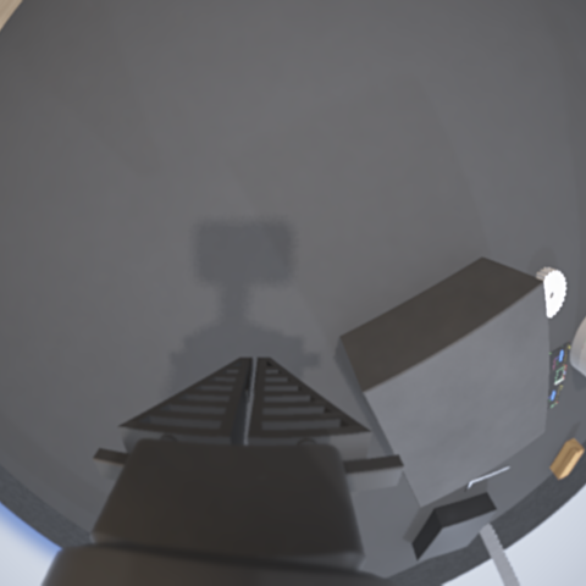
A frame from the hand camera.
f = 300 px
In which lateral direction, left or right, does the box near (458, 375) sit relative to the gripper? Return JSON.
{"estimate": "right"}
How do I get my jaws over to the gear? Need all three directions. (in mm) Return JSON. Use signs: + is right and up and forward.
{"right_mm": 236, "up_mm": 26, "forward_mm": 40}
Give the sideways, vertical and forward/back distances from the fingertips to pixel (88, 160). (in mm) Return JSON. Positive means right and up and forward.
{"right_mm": -115, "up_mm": 112, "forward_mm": 53}
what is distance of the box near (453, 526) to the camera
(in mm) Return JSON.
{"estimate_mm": 240}
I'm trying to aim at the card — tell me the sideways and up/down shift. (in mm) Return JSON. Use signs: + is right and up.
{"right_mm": 303, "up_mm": -68}
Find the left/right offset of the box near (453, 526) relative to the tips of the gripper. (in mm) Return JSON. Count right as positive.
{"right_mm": 219}
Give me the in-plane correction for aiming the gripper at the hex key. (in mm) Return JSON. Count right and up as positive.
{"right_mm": 259, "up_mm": -211}
